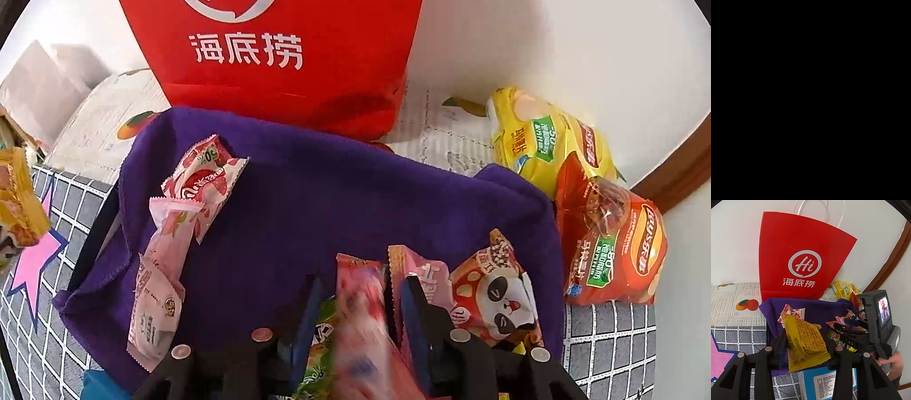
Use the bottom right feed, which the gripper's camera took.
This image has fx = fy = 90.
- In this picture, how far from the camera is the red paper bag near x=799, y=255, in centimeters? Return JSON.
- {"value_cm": 20.0}
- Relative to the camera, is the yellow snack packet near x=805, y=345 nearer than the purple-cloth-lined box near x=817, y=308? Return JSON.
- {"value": true}
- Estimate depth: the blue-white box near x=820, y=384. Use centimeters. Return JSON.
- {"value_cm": 13.5}
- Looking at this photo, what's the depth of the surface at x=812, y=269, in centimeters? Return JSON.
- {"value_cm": 24.3}
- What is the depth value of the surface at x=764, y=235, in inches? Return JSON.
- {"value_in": 5.3}
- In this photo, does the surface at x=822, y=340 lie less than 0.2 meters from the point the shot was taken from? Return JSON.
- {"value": true}
